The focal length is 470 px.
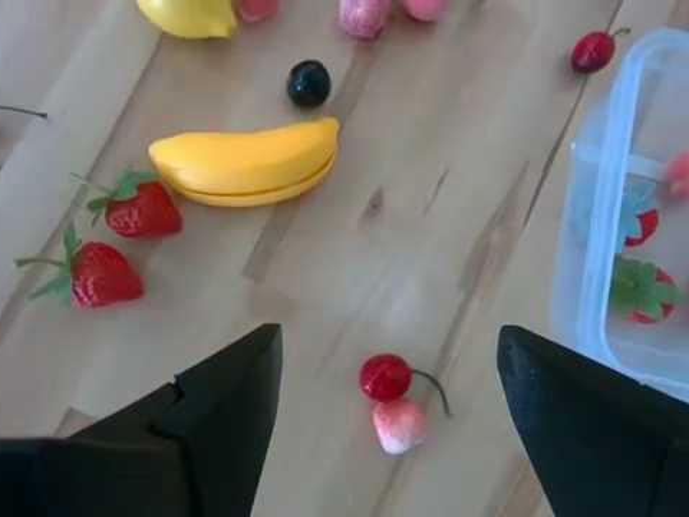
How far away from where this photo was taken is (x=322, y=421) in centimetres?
24.4

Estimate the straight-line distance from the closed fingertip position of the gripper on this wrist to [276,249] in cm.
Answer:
15.1

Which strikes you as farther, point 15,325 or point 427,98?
point 427,98

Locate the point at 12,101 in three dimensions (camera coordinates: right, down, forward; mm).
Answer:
(-172, -81, 241)

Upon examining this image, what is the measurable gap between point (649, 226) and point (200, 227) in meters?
0.242

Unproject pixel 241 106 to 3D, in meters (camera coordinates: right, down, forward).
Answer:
(-0.056, -0.083, 0.256)

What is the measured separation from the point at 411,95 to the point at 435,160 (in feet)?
0.132

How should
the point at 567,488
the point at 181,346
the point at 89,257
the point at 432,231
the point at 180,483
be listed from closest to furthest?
the point at 180,483 → the point at 567,488 → the point at 89,257 → the point at 181,346 → the point at 432,231

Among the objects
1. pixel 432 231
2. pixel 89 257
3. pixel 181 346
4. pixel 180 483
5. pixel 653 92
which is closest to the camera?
pixel 180 483

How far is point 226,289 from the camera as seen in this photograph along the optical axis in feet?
0.804

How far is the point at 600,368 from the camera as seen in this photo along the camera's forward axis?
81 mm

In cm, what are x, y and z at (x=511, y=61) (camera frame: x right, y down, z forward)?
(10.1, -11.9, 27.9)

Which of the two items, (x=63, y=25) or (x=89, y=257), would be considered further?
(x=63, y=25)

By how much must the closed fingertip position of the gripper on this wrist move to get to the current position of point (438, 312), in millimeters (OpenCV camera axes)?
(41, 10, 149)

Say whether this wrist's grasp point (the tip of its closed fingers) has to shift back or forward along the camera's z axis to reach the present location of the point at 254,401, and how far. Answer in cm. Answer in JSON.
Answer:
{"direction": "back", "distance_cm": 2.7}

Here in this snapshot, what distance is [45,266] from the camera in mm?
235

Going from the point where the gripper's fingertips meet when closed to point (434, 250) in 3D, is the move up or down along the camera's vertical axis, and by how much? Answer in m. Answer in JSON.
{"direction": "up", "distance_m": 0.024}

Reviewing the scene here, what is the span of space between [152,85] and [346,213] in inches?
4.92

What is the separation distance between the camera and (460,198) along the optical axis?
0.266 m

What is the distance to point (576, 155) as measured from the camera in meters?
0.278

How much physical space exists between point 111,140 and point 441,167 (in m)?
0.180

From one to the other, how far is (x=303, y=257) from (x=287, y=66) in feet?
0.354

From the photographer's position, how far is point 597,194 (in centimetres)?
21.5

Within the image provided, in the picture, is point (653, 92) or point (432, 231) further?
point (653, 92)

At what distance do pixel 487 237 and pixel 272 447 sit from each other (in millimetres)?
164

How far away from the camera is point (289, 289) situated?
0.249m

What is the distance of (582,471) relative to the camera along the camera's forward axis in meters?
0.074
